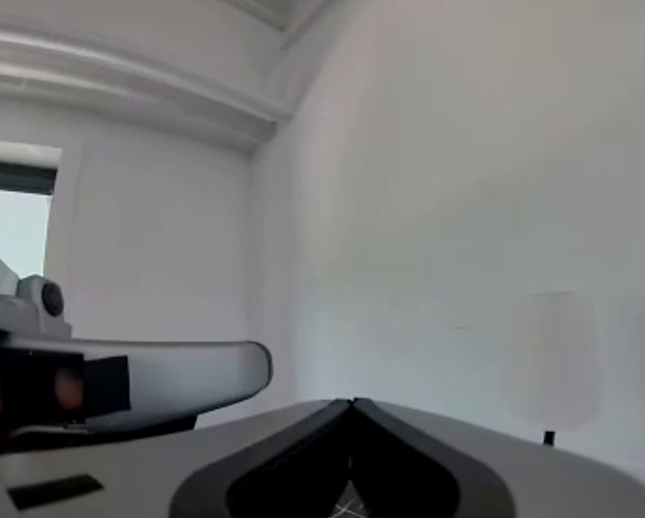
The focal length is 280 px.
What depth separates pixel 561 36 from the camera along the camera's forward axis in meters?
0.44

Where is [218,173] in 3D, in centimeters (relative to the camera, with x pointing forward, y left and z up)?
(161.4, 61.7, 49.9)

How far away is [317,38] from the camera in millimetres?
1291

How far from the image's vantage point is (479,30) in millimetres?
616

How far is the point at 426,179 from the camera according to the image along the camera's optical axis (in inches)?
29.53

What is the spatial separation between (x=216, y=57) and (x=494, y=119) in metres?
1.81

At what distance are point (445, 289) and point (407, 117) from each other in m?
0.55

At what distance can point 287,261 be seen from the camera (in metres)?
1.29

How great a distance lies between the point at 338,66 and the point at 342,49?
0.308ft

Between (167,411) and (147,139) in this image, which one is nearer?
(167,411)

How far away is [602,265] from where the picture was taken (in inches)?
15.88

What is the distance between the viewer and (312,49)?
1318 millimetres

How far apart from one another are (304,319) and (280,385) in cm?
40.1

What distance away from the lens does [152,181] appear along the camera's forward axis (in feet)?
4.50

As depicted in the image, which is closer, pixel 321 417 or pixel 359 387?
pixel 321 417

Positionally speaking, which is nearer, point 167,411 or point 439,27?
point 167,411

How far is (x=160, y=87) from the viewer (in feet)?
3.69

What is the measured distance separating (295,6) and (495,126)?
86.82 inches

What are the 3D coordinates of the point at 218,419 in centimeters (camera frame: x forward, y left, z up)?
(134.3, 55.9, -82.7)

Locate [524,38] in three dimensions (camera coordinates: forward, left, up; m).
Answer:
(0.517, -0.504, 0.586)

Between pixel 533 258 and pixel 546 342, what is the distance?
318 millimetres

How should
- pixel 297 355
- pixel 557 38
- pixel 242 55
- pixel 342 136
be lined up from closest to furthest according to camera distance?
pixel 557 38, pixel 342 136, pixel 297 355, pixel 242 55

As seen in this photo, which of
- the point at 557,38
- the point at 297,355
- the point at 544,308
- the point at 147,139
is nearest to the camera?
the point at 544,308
